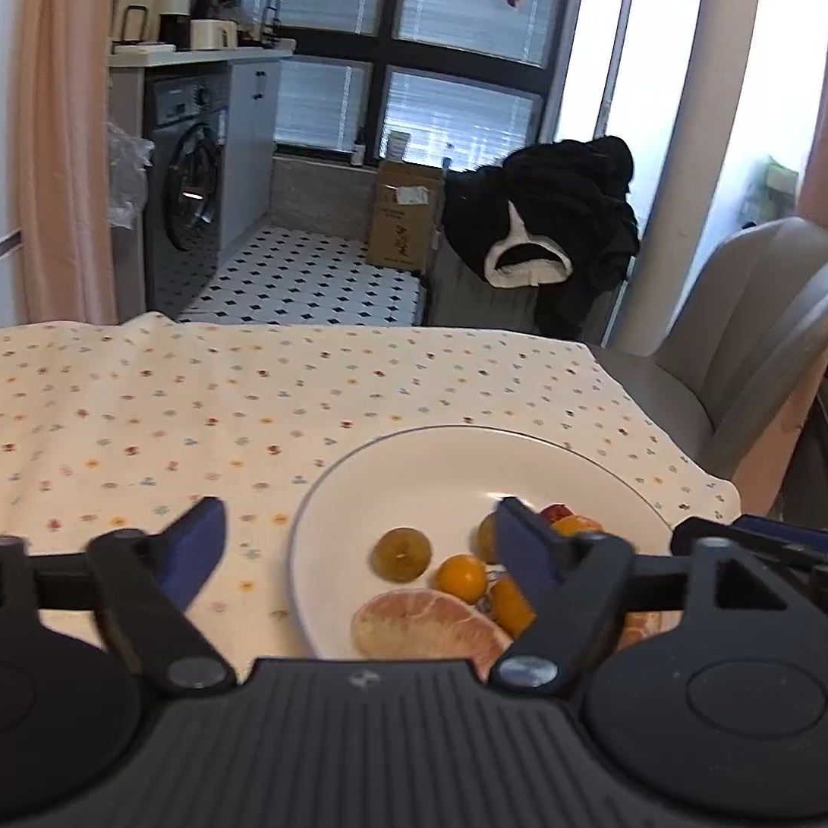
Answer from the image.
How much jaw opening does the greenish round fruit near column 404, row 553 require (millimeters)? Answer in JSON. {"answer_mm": 27}
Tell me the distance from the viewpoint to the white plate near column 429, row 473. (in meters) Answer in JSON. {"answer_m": 0.305}
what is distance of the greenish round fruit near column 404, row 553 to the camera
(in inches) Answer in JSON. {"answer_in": 10.0}
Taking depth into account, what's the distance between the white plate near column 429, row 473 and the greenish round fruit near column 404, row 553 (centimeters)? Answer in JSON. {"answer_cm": 6.1}
